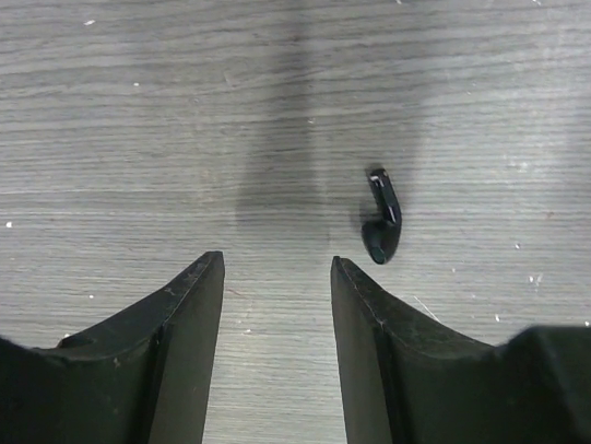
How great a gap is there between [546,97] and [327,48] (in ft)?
0.22

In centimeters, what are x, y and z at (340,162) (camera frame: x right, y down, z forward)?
(1.5, -2.0, 14.5)

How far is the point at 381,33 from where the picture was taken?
0.12 m

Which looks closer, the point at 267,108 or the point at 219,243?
the point at 267,108

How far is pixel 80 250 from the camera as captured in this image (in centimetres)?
17.5

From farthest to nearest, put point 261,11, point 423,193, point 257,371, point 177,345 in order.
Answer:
1. point 257,371
2. point 423,193
3. point 261,11
4. point 177,345

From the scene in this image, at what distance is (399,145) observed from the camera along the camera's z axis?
14.1cm

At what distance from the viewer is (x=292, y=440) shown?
9.21 inches

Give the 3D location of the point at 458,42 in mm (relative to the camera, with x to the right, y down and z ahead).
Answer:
(47, -52, 122)

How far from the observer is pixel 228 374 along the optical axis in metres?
0.21

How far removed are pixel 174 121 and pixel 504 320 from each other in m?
0.15

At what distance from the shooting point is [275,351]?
19.8 cm

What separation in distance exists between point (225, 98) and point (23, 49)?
0.07 m

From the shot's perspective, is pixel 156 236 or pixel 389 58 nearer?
pixel 389 58

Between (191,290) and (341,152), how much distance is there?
0.07 m

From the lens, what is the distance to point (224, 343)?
19.8cm

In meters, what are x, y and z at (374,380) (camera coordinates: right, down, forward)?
(0.015, 0.030, 0.081)

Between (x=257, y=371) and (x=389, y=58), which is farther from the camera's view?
(x=257, y=371)

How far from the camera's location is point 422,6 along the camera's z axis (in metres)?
0.12

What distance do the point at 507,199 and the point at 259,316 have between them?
108mm

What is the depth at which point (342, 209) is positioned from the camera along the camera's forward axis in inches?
6.10

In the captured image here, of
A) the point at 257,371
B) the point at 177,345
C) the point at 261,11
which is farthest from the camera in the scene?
the point at 257,371

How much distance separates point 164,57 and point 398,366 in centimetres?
11.3
